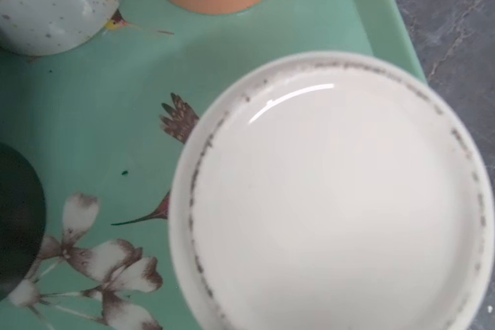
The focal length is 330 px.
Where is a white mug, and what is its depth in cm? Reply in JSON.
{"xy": [331, 229], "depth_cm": 7.9}
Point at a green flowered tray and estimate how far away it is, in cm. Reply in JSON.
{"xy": [99, 115], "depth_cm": 16.6}
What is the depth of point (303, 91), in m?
0.080
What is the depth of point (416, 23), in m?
0.176
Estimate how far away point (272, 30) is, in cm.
17.1
